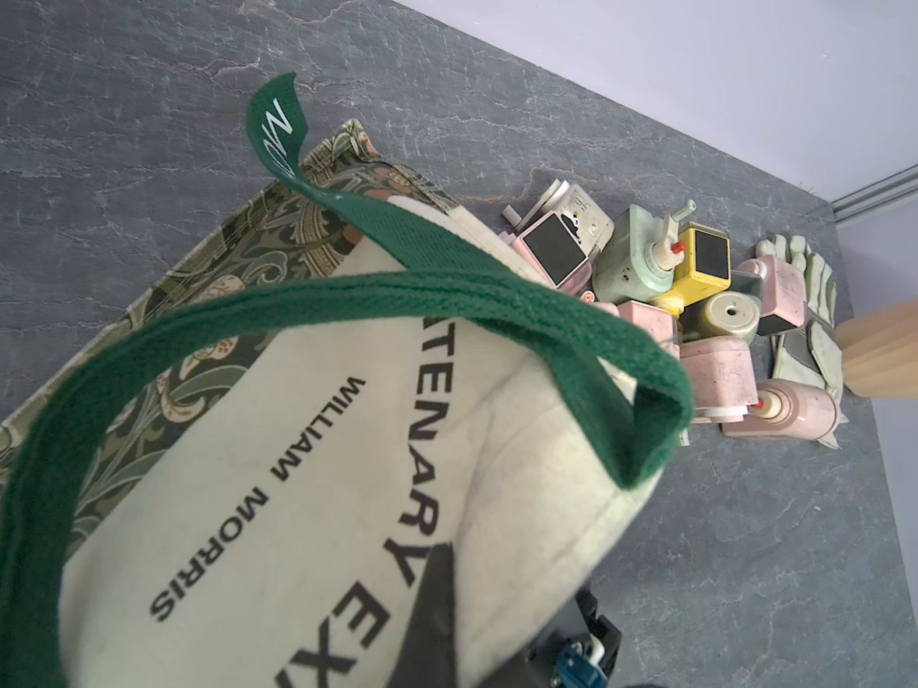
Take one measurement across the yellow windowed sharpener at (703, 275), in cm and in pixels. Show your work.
Actual size ≈ 5.3 cm
Edges: (678, 265), (728, 286)
Apparent size = √((728 - 678)² + (286 - 265)²) = 54 px
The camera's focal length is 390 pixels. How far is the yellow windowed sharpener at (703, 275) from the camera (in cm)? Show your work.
Depth = focal length · actual size / apparent size = 390 · 5.3 / 54 = 38.3 cm
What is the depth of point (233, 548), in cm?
10.8
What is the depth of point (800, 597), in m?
0.460
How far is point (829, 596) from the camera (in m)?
0.481
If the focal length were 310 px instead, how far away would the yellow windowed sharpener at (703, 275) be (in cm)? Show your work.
Depth = focal length · actual size / apparent size = 310 · 5.3 / 54 = 30.4 cm
